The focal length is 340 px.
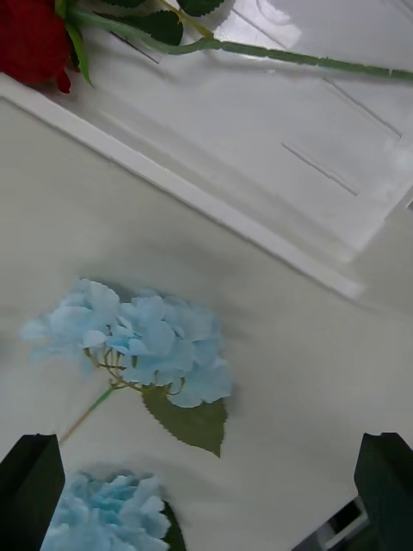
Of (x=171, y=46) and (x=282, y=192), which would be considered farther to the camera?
(x=282, y=192)

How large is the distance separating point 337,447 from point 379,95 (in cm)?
36.0

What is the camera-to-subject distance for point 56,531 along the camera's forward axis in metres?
0.36

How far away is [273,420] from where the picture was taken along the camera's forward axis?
372mm

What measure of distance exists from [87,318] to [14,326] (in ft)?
0.37

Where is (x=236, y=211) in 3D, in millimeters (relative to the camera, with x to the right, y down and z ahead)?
(25, -47, 246)

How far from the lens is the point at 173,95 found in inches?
9.41

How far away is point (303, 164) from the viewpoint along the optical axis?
0.26 metres

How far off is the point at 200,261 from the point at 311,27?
18.7 cm

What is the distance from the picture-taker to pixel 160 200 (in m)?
0.28

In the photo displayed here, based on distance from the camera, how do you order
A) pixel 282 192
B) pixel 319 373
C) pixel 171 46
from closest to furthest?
pixel 171 46, pixel 282 192, pixel 319 373

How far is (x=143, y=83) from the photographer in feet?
0.78

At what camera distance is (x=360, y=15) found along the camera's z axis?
8.65 inches

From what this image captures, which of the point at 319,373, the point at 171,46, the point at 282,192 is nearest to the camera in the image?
the point at 171,46

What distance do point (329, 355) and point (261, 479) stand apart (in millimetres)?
190

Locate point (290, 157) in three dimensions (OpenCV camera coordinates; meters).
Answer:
(0.067, -0.090, 0.256)

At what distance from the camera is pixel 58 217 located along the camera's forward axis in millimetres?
286

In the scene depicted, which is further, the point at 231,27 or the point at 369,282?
the point at 369,282

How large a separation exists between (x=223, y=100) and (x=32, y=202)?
0.574 feet

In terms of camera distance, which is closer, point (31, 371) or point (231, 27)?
point (231, 27)

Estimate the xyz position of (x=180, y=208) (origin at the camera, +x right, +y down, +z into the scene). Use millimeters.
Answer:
(-18, -57, 283)

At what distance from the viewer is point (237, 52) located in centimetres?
22.8

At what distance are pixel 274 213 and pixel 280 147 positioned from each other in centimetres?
5.0
